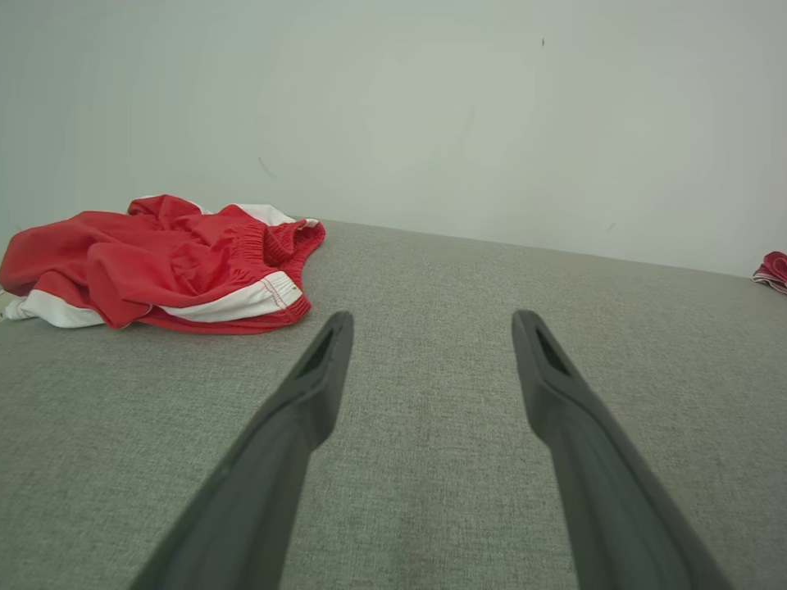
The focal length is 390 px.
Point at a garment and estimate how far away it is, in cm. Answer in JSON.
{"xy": [215, 259], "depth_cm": 29.1}
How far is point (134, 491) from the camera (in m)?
0.18
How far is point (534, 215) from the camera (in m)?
0.64
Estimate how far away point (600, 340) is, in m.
0.30
